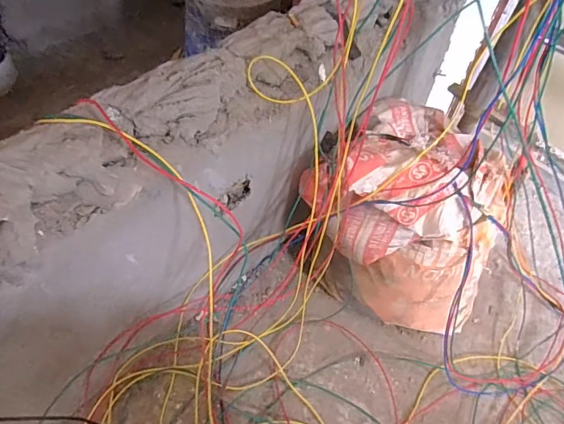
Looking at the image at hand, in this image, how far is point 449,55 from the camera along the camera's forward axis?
1.02 m

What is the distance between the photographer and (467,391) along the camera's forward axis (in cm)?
88.8

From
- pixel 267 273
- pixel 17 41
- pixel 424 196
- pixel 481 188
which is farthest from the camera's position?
pixel 17 41

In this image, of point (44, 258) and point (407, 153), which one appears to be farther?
point (407, 153)

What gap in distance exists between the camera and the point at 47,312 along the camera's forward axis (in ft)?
1.97

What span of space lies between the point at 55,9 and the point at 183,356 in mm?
1188

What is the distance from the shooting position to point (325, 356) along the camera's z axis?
931 mm

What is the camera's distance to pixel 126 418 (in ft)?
2.71

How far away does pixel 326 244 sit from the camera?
2.876 ft

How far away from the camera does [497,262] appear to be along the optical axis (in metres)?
1.08

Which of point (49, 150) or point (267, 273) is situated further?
point (267, 273)

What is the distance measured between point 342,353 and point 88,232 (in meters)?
0.60

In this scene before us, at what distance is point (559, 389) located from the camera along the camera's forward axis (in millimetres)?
893

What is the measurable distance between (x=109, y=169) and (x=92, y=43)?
1210 mm

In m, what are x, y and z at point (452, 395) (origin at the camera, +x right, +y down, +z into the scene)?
(0.342, 0.367, 0.881)

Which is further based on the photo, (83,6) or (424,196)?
(83,6)

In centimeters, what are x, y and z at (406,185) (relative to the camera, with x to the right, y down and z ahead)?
(21.2, -4.6, 74.9)

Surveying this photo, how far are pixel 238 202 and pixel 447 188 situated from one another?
35.7 centimetres

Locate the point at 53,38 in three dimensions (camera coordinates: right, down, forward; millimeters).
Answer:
(-750, -568, 1436)

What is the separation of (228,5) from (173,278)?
2.371 feet

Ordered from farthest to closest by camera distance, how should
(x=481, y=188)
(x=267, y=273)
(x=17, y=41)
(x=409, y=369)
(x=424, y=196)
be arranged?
(x=17, y=41) → (x=267, y=273) → (x=409, y=369) → (x=481, y=188) → (x=424, y=196)

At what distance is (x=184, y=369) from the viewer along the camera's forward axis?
880mm

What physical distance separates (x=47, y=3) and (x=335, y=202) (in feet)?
3.95
